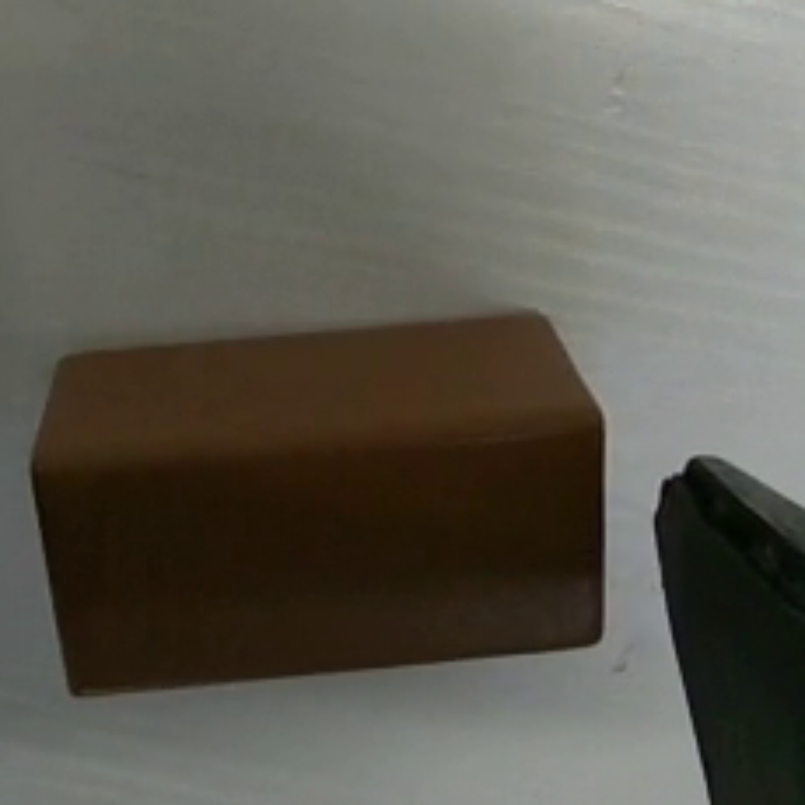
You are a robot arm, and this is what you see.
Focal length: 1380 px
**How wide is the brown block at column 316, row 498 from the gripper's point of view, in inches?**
1.5 in

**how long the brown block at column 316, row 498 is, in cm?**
5.8 cm

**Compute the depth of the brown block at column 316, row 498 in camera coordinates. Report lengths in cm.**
14.0 cm

